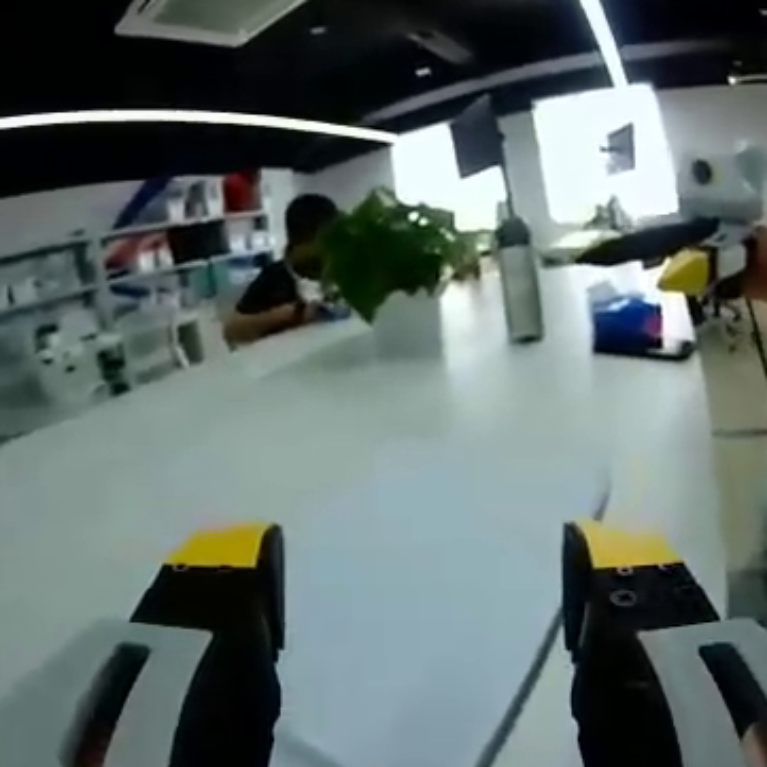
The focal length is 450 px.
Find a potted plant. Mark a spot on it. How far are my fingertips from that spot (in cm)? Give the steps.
Where the fingertips would meet: at (409, 513), depth: about 12.4 cm
Potted plant: at (389, 253), depth: about 83.4 cm
Ahead = object depth - fingertip depth = 83.4 - 12.4 = 71.0 cm
Right of the fingertips: about -5.0 cm
Down from the fingertips: about -21.2 cm
Distance = sqrt(ahead^2 + right^2 + down^2) = sqrt(71.0^2 + (-5.0)^2 + (-21.2)^2) = 74.3 cm
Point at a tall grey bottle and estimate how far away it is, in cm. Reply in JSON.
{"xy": [517, 260], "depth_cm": 81.6}
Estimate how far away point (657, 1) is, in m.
2.911
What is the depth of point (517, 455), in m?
0.437
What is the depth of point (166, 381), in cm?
105.8
